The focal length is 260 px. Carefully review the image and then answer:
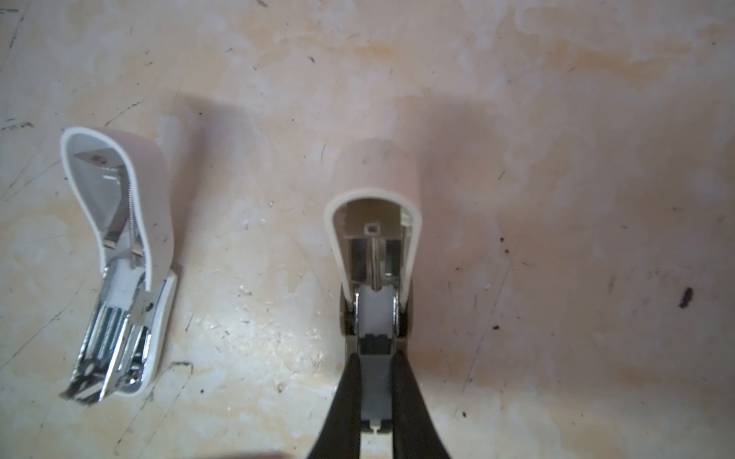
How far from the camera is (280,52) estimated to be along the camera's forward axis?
0.387 ft

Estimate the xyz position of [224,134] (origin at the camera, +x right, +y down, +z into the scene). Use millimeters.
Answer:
(-69, -40, 120)

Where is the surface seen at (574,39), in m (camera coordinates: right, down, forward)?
(0.089, -0.076, 0.113)

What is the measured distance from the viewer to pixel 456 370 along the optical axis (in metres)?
0.12

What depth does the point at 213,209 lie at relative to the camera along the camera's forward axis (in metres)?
0.12

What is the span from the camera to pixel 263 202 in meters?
0.12

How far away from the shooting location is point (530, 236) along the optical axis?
0.379ft

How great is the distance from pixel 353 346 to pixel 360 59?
0.385ft

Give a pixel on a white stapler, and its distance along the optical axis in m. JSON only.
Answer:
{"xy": [119, 258], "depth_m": 0.107}

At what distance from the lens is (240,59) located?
0.12 metres

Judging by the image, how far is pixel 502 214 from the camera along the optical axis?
116mm

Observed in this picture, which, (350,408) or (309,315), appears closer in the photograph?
(350,408)

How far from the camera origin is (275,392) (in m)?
0.12

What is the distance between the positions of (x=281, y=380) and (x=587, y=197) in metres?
0.16

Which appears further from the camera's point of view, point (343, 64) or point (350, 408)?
point (343, 64)

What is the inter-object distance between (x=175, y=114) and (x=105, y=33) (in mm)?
49

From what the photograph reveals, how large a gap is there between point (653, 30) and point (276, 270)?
0.20 meters
